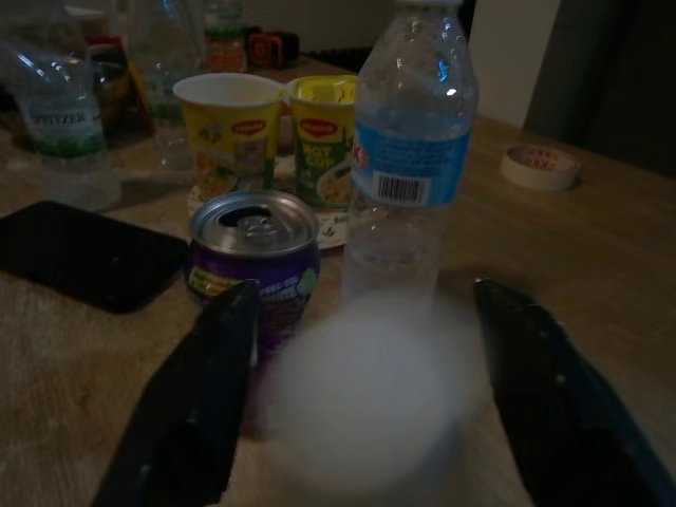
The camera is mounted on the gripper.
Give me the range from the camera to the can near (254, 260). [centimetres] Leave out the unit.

16

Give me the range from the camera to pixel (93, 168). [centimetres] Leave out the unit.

36

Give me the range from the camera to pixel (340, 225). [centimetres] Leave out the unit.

37

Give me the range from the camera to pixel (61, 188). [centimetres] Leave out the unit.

36

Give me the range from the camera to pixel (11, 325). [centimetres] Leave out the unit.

26

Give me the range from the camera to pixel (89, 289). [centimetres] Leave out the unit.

27

